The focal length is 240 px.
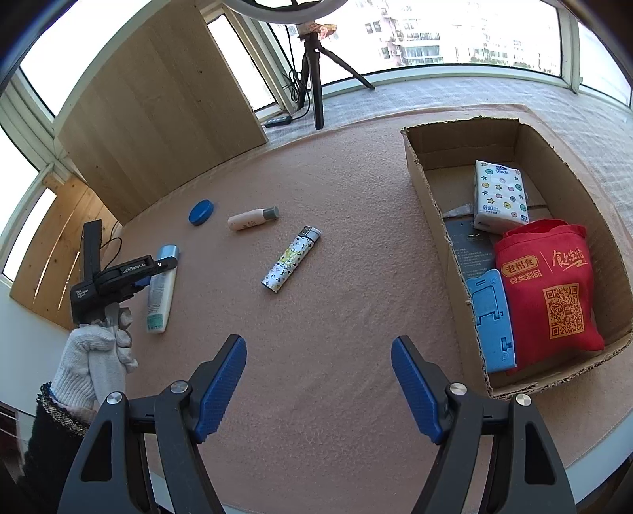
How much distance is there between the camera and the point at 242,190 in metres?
0.373

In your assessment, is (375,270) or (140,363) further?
(140,363)

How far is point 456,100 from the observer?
32.3 cm

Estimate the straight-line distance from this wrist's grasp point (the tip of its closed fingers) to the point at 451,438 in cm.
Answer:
8.9

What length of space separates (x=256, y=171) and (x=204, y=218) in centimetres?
11.9

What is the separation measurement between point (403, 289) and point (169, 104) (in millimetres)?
543

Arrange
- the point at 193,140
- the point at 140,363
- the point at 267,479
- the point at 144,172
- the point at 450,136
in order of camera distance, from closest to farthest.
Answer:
1. the point at 267,479
2. the point at 450,136
3. the point at 140,363
4. the point at 193,140
5. the point at 144,172

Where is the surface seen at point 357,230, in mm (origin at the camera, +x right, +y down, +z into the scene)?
(42, -47, 256)

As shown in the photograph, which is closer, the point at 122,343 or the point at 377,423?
the point at 377,423

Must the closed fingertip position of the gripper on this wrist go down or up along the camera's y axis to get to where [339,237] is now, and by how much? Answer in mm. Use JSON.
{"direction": "up", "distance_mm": 76}

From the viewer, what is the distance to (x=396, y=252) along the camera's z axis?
229 millimetres

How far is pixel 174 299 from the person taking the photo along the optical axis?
0.315 metres

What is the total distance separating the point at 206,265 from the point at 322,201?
0.599 feet

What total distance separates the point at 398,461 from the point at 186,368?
0.818 ft

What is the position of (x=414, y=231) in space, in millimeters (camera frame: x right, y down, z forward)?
(97, -43, 232)

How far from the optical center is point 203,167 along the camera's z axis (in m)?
0.468

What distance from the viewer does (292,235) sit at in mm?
285

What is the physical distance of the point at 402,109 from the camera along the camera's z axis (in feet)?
1.140

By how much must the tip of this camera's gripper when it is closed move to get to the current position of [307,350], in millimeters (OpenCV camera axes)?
(-11, 32, 85)

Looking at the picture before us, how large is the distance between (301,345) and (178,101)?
50.9 centimetres

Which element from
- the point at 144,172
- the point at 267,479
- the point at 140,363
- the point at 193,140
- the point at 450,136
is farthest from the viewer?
the point at 144,172

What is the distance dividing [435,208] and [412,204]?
3.60 inches

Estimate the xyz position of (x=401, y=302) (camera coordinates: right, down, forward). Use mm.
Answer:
(72, 25, 204)

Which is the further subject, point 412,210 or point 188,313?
point 188,313

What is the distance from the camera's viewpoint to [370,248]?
24.0 centimetres

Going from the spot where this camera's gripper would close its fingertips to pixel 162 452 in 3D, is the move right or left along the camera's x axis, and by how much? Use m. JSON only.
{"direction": "left", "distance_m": 0.042}

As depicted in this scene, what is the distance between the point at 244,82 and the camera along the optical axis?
434 mm
